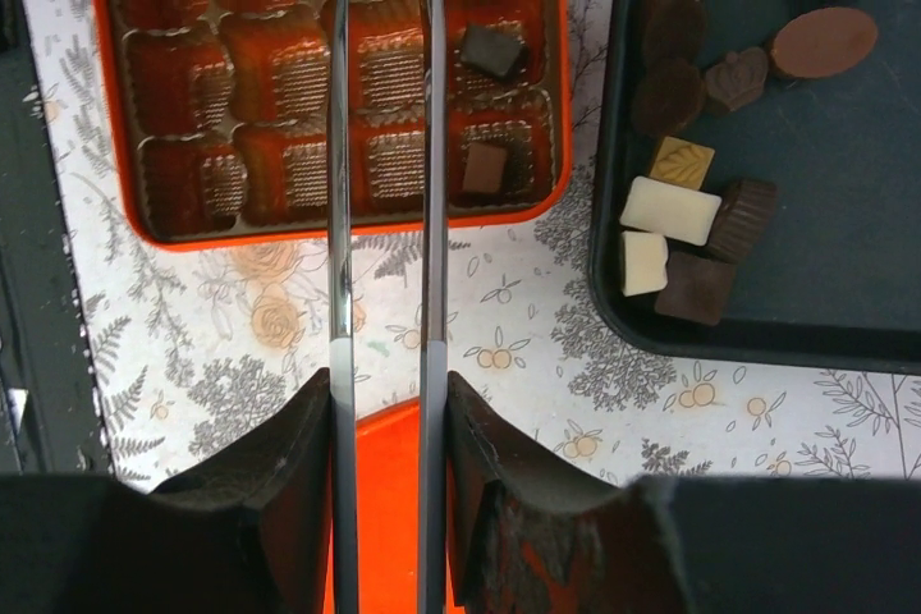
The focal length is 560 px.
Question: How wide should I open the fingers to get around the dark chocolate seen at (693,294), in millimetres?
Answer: Around 26 millimetres, I'd say.

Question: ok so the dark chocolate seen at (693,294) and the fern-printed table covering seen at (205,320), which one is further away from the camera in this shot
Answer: The fern-printed table covering, I'd say.

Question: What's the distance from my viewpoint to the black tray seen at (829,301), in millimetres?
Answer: Close to 243 millimetres.

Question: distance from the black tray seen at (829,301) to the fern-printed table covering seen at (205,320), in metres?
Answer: The distance is about 0.301 metres.

